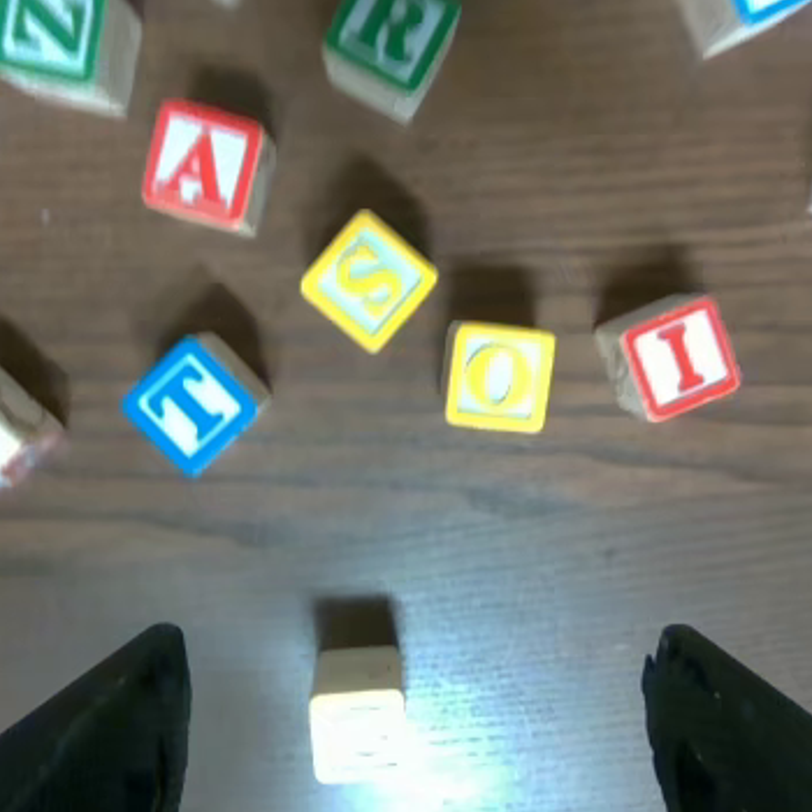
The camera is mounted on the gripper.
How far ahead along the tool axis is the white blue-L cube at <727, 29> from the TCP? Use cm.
17.8 cm.
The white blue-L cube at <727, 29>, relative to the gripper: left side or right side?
Right.
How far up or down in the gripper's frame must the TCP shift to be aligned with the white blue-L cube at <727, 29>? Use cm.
7.5 cm up.
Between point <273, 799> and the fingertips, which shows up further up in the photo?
The fingertips.
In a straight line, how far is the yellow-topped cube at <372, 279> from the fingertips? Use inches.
5.6 in.
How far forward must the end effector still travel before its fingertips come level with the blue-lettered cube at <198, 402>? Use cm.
12.8 cm.
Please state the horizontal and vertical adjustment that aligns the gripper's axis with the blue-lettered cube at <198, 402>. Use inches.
2.4 in left, then 1.0 in down.
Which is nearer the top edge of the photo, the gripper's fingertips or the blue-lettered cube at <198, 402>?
The blue-lettered cube at <198, 402>.
